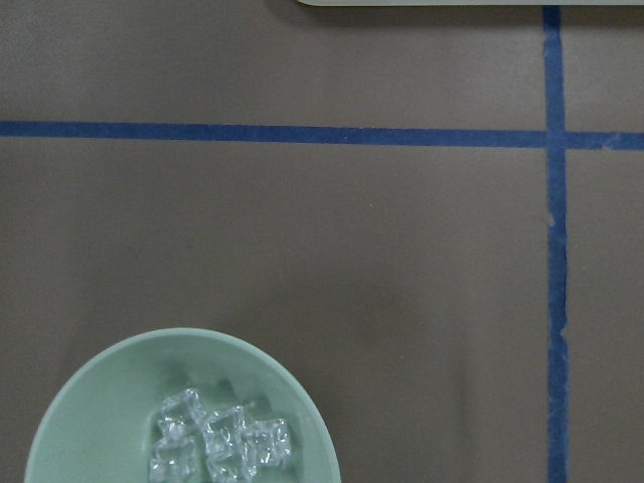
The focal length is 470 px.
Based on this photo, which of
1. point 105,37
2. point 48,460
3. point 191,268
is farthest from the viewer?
point 105,37

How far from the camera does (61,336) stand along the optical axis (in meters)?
0.265

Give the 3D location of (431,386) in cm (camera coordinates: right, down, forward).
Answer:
(5.6, 7.6, 24.1)

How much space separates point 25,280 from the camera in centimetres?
27.1

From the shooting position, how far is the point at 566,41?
10.22 inches

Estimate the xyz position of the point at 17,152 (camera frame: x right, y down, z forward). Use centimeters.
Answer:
(-18.6, -5.3, 28.3)

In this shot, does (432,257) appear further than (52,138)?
No

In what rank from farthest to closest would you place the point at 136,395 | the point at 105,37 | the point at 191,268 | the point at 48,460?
the point at 105,37 → the point at 191,268 → the point at 136,395 → the point at 48,460

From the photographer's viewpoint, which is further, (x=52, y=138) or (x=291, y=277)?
(x=52, y=138)

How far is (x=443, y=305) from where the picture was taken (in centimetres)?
24.6

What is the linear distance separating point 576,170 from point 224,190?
0.633 ft

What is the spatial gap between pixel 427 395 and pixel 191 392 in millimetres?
122

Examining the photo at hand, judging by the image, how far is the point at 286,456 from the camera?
0.764ft

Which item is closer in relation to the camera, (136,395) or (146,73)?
(136,395)

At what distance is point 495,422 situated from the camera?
0.236 metres

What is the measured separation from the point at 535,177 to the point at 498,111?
4.2 centimetres

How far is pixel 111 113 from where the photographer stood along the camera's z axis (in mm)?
280

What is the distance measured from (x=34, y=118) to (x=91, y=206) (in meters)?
0.070

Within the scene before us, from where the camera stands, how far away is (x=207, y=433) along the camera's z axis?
23.7 centimetres

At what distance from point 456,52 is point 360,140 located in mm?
74

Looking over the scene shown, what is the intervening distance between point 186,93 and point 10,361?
0.610 ft

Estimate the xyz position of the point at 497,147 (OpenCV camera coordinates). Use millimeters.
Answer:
(96, -51, 255)

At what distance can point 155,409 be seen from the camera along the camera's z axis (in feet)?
0.784
